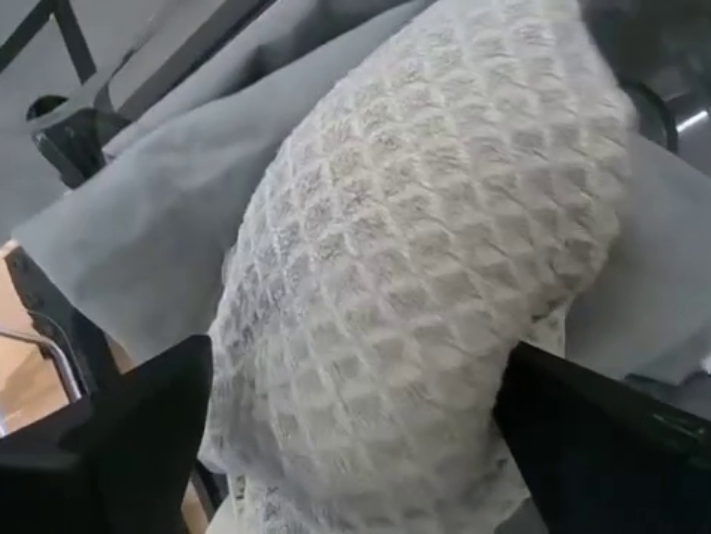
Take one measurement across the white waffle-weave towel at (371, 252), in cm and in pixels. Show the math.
Physical size: about 7.1 cm
Edges: (246, 210), (563, 318)
Size in pixels = sqrt((563 - 246)^2 + (318 - 210)^2) = 335 px
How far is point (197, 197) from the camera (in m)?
0.13
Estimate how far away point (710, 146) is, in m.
0.14
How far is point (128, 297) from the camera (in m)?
0.15
